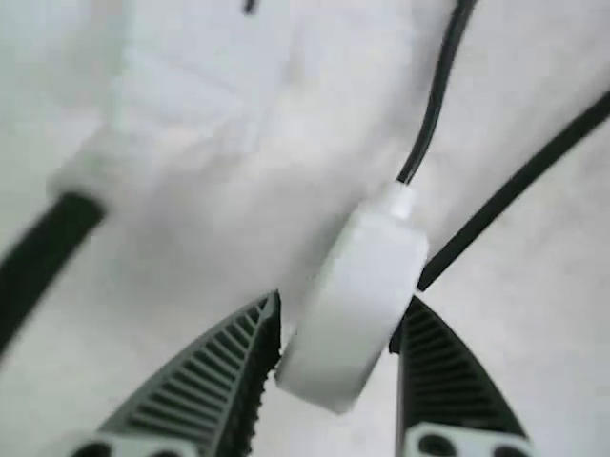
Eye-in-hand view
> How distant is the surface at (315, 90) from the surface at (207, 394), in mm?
80 mm.
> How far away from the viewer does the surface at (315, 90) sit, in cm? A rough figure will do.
12 cm.
